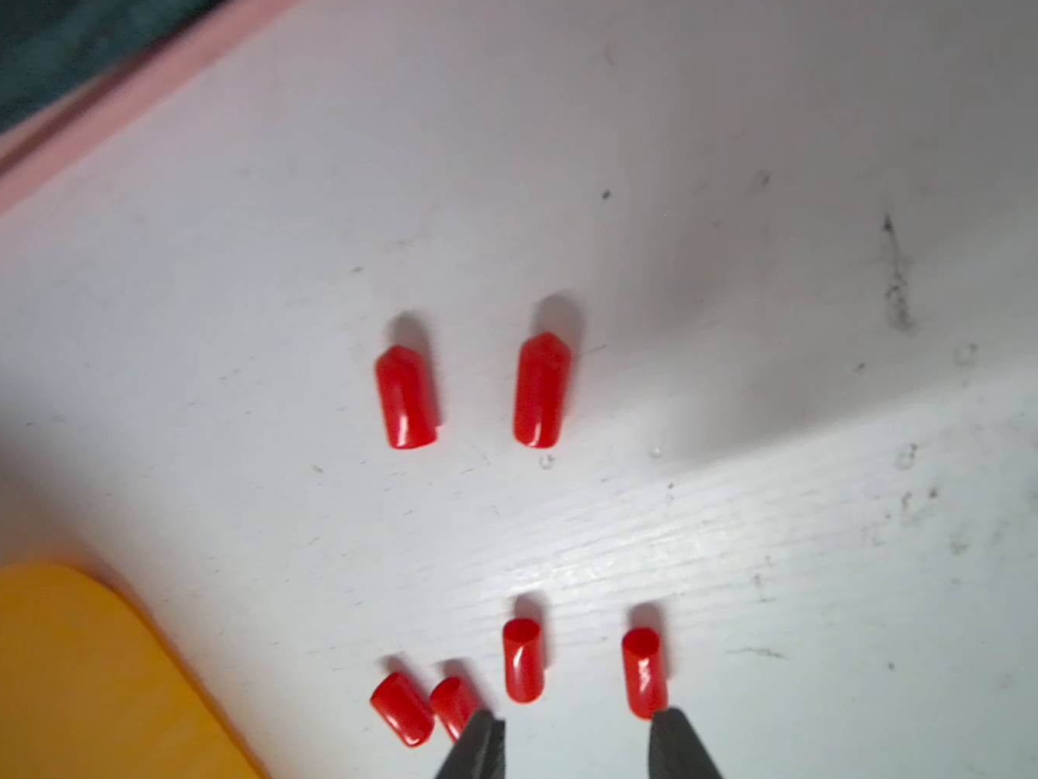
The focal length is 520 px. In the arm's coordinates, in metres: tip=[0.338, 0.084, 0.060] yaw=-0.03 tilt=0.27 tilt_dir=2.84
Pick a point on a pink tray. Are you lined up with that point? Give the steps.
Pink tray: pixel (89, 115)
Spot straight below the gripper: (617, 571)
Offset right in the image ≈ -0.137 m
Offset up in the image ≈ 0.102 m
Image right, in the arm's axes = (cos(yaw), sin(yaw)) = (cos(-0.03), sin(-0.03)) = (1.000, -0.030)
Image up, in the arm's axes = (-sin(yaw), cos(yaw)) = (0.030, 1.000)
Move = offset right * image right + offset up * image up = -0.137 * (1.000, -0.030) + 0.102 * (0.030, 1.000) = (-0.134, 0.106) m
Goal = tip + move = (0.338, 0.084) + (-0.134, 0.106) = (0.204, 0.190) m
Length of the move = sqrt((-0.134)^2 + 0.106^2) = 0.171 m
Lined up (within 0.02 m)? 0.171 >= 0.02, so no
